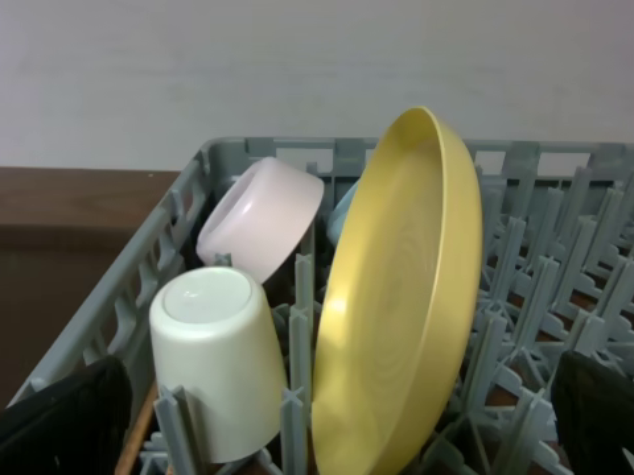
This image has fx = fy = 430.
1. Is the point at 404,174 or the point at 601,139 the nearer one?
(a) the point at 601,139 (b) the point at 404,174
b
2. Need depth of the point at 263,222 from the camera.
(a) 142 mm (b) 630 mm (c) 1328 mm (d) 299 mm
d
3. Which object has the greater depth, the point at 102,40 or the point at 292,401?
(a) the point at 292,401 (b) the point at 102,40
b
4. am i right that the point at 403,317 is further from camera than the point at 155,189
(a) Yes (b) No
b
